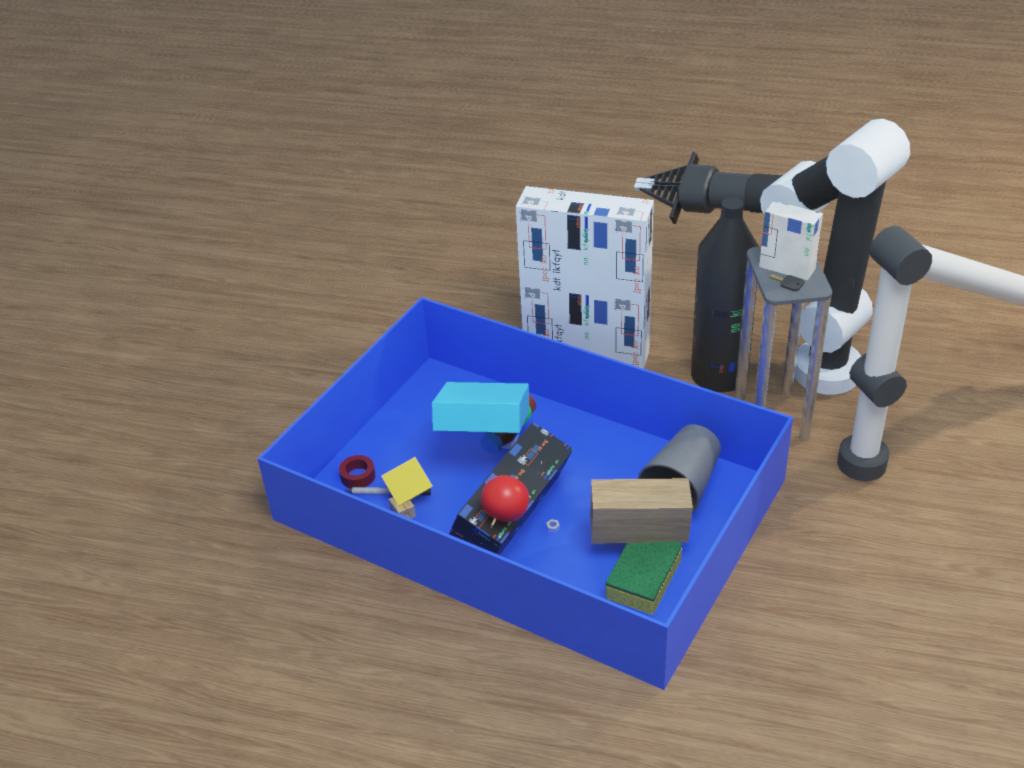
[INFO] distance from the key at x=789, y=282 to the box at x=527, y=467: 0.43 metres
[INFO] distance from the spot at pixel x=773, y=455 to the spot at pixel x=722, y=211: 0.35 metres
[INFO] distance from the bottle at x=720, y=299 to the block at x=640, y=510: 0.37 metres
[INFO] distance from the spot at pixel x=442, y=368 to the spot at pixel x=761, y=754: 0.81 metres
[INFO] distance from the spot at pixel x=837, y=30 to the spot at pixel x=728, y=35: 0.24 metres
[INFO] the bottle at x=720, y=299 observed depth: 1.79 metres
